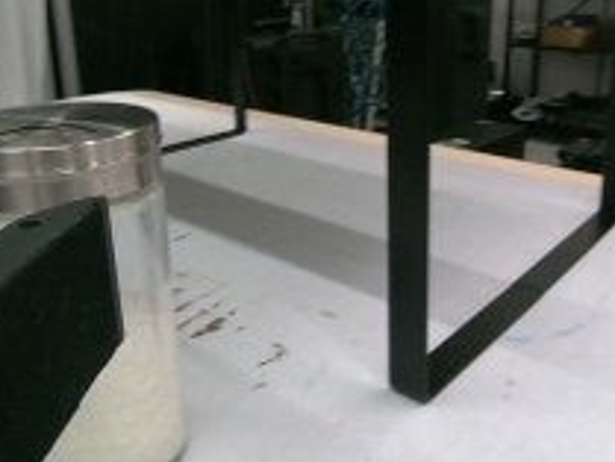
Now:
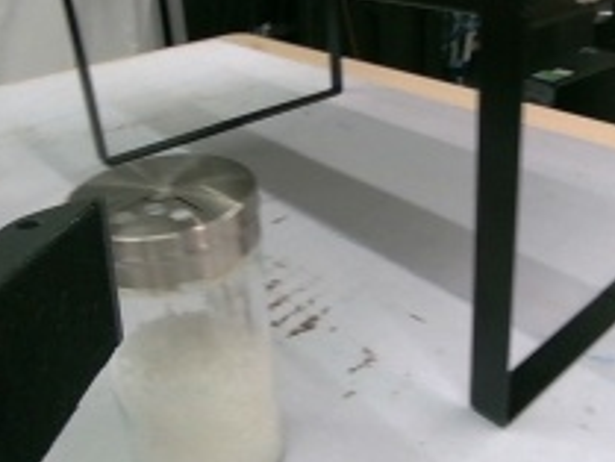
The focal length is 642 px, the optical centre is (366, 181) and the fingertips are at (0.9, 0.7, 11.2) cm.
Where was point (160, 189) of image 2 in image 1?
[51, 119]
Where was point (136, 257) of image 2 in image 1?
[19, 171]
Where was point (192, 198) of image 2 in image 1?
[87, 125]
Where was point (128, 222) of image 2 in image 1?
[12, 139]
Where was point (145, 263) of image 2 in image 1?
[30, 178]
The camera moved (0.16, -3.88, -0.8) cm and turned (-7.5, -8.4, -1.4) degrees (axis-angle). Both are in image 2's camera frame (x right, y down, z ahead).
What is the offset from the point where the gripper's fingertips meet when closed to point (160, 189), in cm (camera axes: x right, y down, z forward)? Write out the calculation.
Same point in image 1: (51, 119)
Lens distortion: small
With the camera's turn undone = (51, 119) rotated by (7.5, 8.4, 1.4) degrees = (158, 32)
Shift in y = 32 − 189 = -157 px
Pixels from centre = 32 − 181 = -149 px
Depth = (focal length × move down − pixels from centre × move ahead) ÷ shift = (642 × (-3.88) − (-149) × (-0.8)) ÷ (-157) = (-2490.96 − 119.2) ÷ (-157) = -2610.16 ÷ (-157) = 16.6 cm
Right of the camera = (x − centre x) × depth ÷ focal length = (160 − 366) × 16.6 ÷ 642 = -5.3 cm
Down from the camera = (y − centre y) × depth ÷ focal length = (189 − 181) × 16.6 ÷ 642 = 0.2 cm
From the fingertips = (right, down, depth) − fingertips = (-5.3, 0.2, 16.6) − (0.9, 0.7, 11.2) = (-6.2, -0.5, 5.4) cm
If I closed now, would that point be between the fingertips? no
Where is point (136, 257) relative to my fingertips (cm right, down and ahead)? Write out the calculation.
Same point in image 1: (19, 171)
Lens distortion: small
With the camera's turn undone = (19, 171) rotated by (7.5, 8.4, 1.4) degrees = (131, 83)
Shift in y = 83 − 257 = -174 px
Pixels from centre = 83 − 181 = -98 px
Depth = (focal length × move down − pixels from centre × move ahead) ÷ shift = (642 × (-3.88) − (-98) × (-0.8)) ÷ (-174) = (-2490.96 − 78.4) ÷ (-174) = -2569.36 ÷ (-174) = 14.8 cm
Right of the camera = (x − centre x) × depth ÷ focal length = (136 − 366) × 14.8 ÷ 642 = -5.3 cm
Down from the camera = (y − centre y) × depth ÷ focal length = (257 − 181) × 14.8 ÷ 642 = 1.8 cm
From the fingertips = (right, down, depth) − fingertips = (-5.3, 1.8, 14.8) − (0.9, 0.7, 11.2) = (-6.2, 1.1, 3.6) cm
If I closed now, would that point be between the fingertips? no
